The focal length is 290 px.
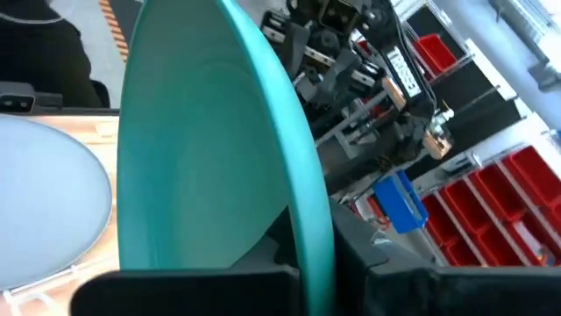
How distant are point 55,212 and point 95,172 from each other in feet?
0.32

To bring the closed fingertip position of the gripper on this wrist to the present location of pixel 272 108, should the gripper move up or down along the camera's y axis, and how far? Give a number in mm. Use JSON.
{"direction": "up", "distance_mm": 32}

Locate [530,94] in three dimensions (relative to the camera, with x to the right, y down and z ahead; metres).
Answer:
(3.125, -0.823, 3.531)

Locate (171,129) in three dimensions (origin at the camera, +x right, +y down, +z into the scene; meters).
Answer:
(-0.078, -0.021, 0.200)

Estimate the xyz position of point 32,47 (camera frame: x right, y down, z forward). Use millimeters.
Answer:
(-714, -321, 807)

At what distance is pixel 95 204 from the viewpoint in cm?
48.3

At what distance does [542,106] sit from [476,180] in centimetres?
160.0

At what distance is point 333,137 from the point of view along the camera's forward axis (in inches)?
104.76

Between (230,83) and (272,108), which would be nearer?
(272,108)

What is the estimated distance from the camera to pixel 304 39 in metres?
0.38

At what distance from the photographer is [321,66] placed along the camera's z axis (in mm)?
399

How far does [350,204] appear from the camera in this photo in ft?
8.41

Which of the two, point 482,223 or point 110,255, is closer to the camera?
point 110,255

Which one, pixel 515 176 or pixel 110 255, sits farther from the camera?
pixel 515 176

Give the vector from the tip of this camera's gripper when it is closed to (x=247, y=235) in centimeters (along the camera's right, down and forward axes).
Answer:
(-2.9, 2.3, 4.5)

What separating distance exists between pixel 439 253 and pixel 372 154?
3147mm

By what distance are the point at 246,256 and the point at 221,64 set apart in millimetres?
110

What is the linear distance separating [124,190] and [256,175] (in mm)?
134

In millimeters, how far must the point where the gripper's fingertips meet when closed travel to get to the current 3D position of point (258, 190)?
40

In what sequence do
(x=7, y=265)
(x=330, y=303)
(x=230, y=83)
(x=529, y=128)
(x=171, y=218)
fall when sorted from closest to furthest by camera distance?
(x=330, y=303) → (x=230, y=83) → (x=171, y=218) → (x=7, y=265) → (x=529, y=128)

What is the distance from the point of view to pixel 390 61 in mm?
463

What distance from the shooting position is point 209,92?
6.37 inches

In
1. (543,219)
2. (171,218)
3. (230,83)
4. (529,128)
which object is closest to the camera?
(230,83)

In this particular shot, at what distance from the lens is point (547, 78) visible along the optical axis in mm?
3444

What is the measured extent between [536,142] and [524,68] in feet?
5.10

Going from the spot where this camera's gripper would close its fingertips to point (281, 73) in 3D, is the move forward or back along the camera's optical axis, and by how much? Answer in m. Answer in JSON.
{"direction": "back", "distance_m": 0.022}

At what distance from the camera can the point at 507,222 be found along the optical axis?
2716mm
